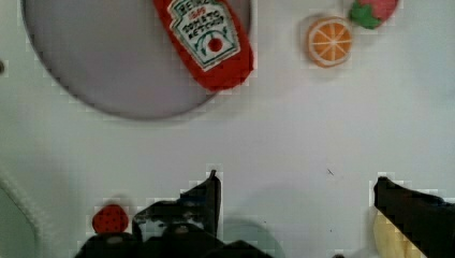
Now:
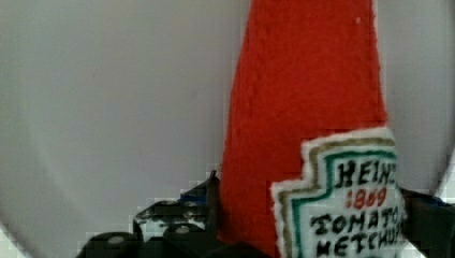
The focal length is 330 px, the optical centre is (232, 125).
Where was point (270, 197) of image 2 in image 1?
out of view
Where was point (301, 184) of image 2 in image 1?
out of view
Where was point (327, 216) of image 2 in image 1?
out of view
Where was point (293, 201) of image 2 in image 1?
out of view
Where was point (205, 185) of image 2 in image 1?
on the gripper
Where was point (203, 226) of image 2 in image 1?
on the gripper
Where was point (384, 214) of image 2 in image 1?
moved
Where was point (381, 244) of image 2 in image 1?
out of view
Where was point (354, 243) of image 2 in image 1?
out of view
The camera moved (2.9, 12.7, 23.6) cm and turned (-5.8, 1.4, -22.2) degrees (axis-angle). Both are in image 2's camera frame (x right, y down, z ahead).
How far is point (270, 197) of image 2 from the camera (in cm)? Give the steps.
Match in image 1: out of view, so can't triangulate
Depth ≈ 12.9 cm
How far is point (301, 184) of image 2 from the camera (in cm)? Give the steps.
Match in image 1: out of view, so can't triangulate
Depth ≈ 12.5 cm
